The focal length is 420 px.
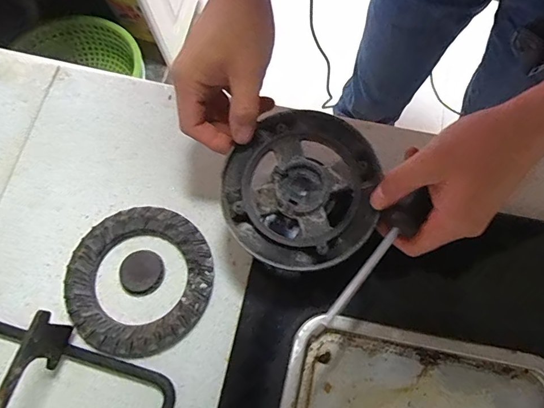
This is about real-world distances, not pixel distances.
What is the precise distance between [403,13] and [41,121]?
1.522 ft

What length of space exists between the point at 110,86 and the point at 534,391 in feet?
1.589

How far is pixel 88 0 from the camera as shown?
1.186 m

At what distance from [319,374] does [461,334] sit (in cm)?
24.2

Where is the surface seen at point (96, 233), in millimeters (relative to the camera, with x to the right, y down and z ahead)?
(-154, 26, 383)

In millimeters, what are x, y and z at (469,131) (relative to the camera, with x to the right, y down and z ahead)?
(131, -48, 269)

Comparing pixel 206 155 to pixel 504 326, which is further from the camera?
pixel 504 326

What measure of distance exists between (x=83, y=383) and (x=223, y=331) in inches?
4.64

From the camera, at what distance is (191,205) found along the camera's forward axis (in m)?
0.399

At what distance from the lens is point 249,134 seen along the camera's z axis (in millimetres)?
328

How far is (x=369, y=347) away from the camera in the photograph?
0.345 meters

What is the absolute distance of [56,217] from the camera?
0.404 meters

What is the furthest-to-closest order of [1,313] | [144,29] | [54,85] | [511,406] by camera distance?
1. [144,29]
2. [54,85]
3. [1,313]
4. [511,406]

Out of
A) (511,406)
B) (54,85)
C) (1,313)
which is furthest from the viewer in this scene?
(54,85)

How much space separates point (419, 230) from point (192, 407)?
8.95 inches

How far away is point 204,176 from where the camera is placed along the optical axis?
0.409 m

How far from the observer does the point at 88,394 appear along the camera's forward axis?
0.351 meters

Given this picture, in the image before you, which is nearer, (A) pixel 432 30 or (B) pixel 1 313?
(B) pixel 1 313

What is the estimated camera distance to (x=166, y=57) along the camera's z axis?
1.177 metres

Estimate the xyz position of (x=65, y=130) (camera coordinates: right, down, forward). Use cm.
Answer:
(-20.4, -7.4, 43.6)

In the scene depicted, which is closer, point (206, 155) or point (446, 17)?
point (206, 155)

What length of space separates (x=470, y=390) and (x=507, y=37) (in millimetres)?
462

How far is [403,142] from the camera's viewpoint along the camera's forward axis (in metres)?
0.406
